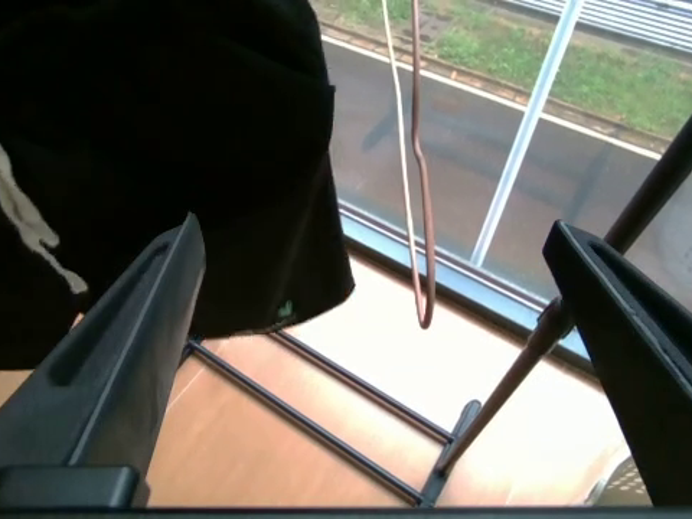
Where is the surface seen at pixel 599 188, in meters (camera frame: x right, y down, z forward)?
(0.546, -0.154, 1.003)

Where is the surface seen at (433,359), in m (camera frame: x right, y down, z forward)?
(0.226, 0.262, 1.215)

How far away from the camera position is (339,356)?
1.235m

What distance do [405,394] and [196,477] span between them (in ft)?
1.766

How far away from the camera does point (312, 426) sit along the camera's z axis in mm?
1129

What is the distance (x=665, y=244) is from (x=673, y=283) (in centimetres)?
12.3

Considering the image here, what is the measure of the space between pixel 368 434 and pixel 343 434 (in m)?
0.059

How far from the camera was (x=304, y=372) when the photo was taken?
3.970ft

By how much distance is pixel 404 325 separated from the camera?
1.276 meters

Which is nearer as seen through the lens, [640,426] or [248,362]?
[640,426]

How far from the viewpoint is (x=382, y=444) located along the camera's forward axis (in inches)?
43.40

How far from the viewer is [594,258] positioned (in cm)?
13.0

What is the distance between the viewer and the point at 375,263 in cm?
140.1

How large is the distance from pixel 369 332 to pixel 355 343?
0.169 ft

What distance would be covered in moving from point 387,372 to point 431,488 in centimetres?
28.9

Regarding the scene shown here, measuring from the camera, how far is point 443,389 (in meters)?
1.169

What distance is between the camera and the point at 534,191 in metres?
1.109

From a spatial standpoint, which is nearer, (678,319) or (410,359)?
(678,319)

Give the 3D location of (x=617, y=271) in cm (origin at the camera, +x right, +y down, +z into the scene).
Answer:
(7.3, 0.3, 12.5)

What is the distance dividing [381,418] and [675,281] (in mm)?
758

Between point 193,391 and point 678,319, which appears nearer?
point 678,319
